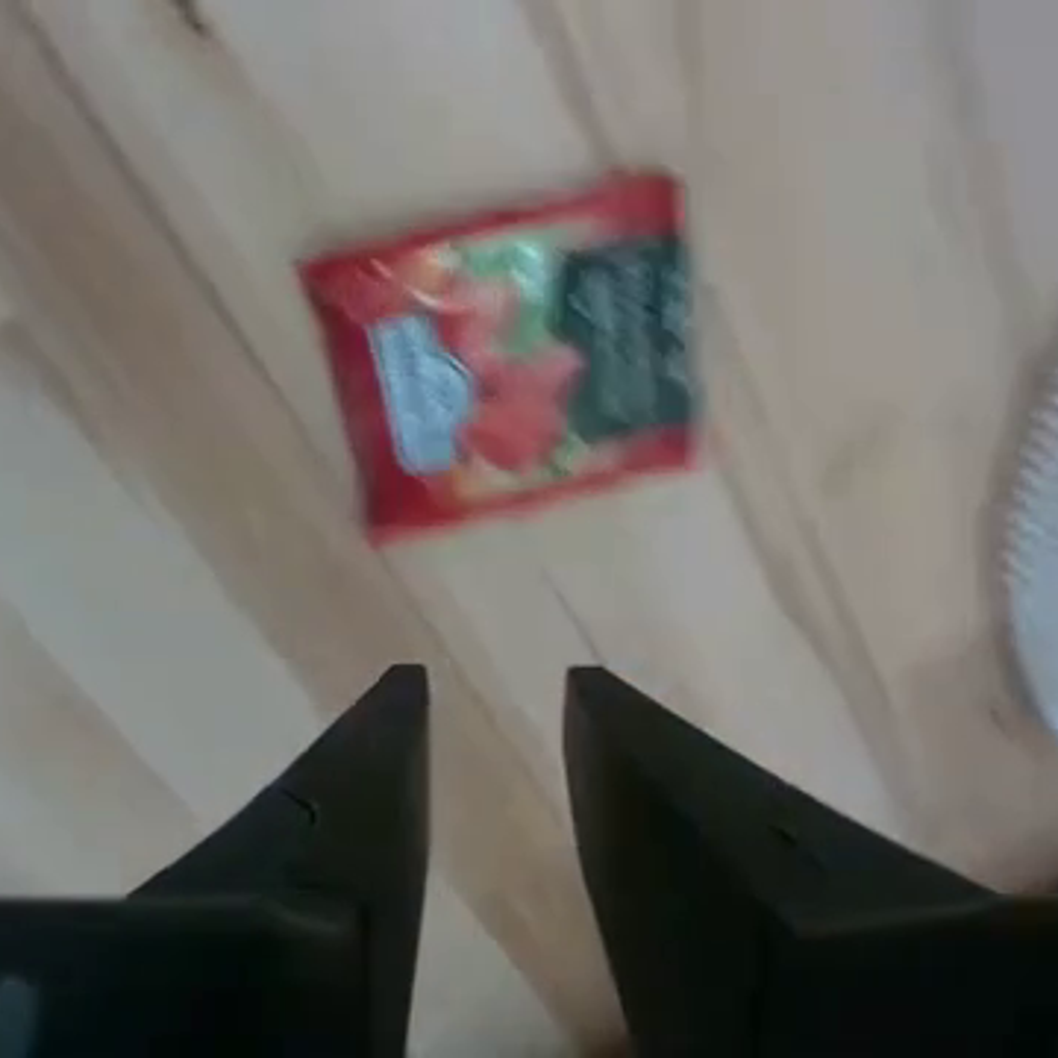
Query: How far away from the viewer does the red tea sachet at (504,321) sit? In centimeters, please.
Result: 19.6 cm
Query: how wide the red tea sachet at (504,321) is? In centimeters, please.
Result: 7.5 cm
